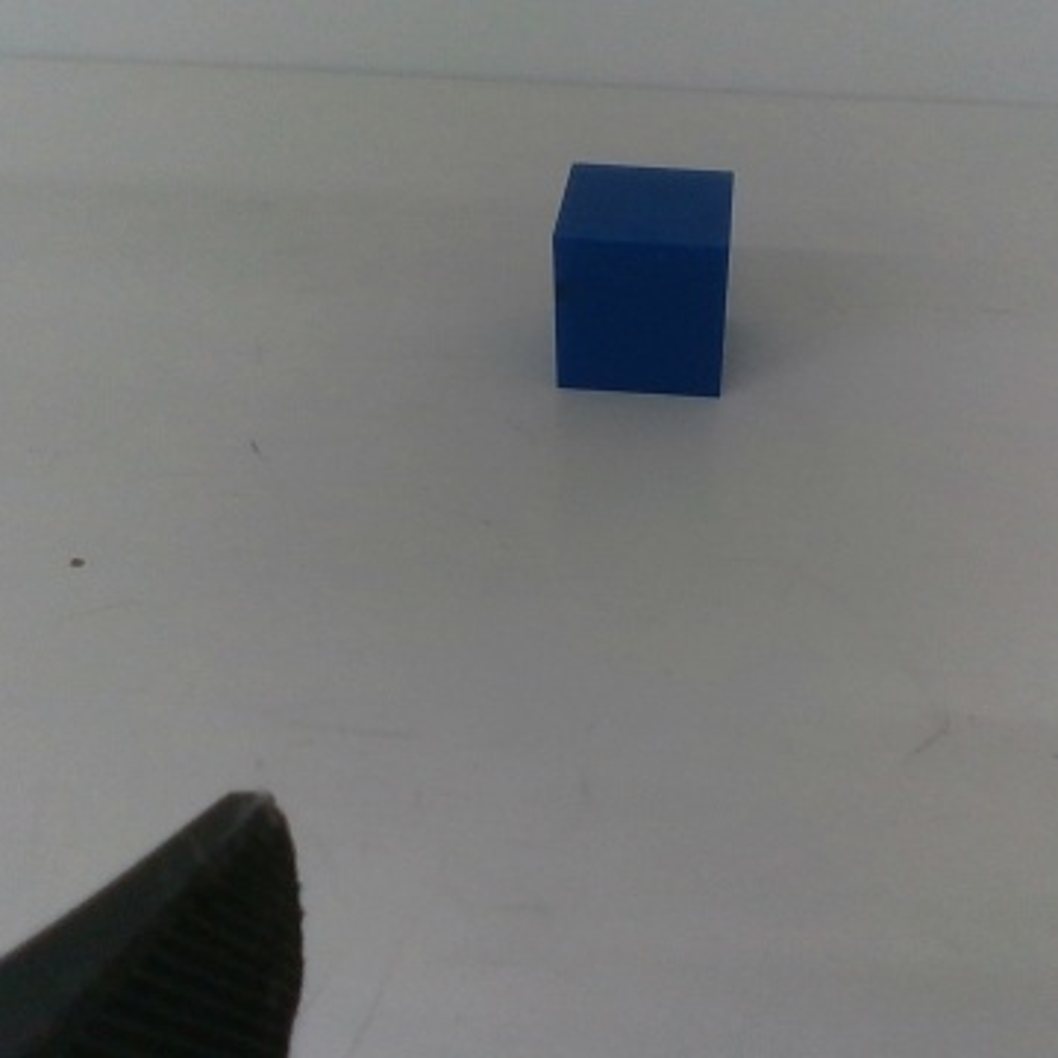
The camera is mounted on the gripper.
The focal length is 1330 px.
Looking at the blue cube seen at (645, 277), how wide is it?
The estimated width of the blue cube seen at (645, 277) is 5.1 cm.
